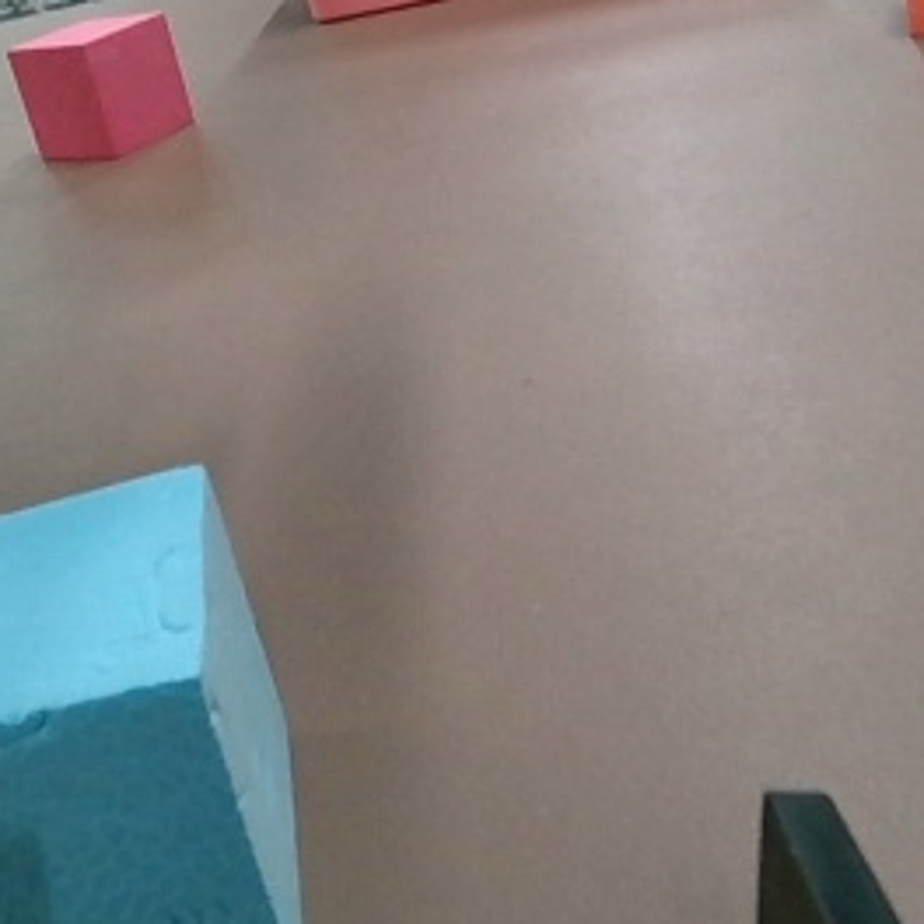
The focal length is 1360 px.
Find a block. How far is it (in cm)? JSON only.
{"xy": [61, 659], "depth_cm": 18.0}
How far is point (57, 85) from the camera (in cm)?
68.5
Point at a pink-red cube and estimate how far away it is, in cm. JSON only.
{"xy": [99, 82], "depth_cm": 67.6}
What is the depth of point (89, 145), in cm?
69.2
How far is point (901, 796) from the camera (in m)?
0.208
